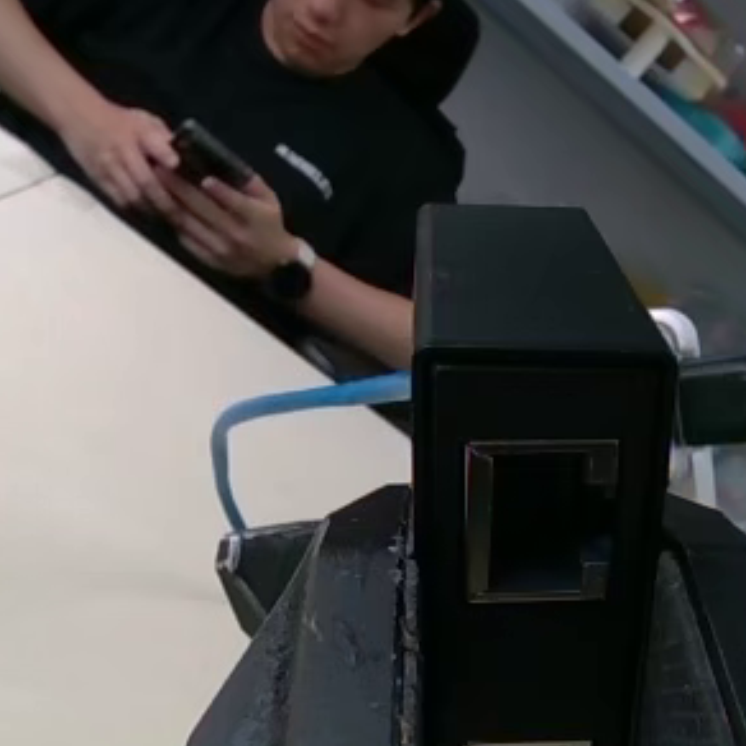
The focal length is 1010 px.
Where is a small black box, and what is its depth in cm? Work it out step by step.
Pixel: (545, 374)
Edge pixels: (417, 558), (655, 558)
Apparent span = 655 − 417 = 238 px
Real span ≈ 1.9 cm
Distance = focal length × real span / apparent span = 1010 × 1.9 / 238 = 8.1 cm
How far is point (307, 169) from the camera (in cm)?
105.5
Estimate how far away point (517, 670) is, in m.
0.09
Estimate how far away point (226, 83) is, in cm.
103.0
